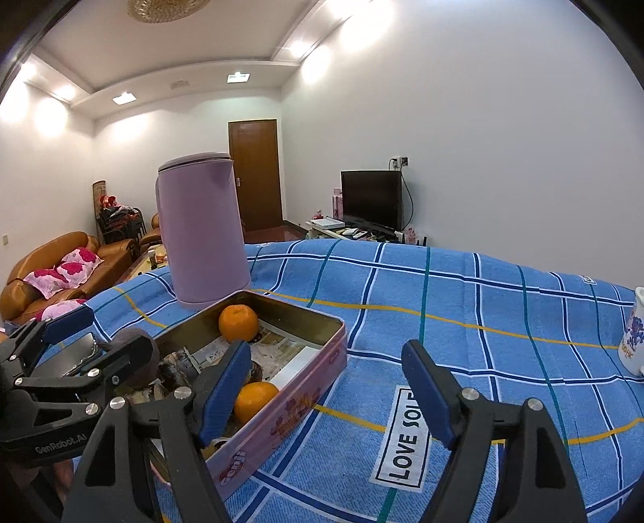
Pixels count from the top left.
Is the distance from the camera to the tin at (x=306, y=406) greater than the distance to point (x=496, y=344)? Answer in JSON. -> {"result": false}
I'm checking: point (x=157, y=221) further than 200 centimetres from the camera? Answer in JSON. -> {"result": true}
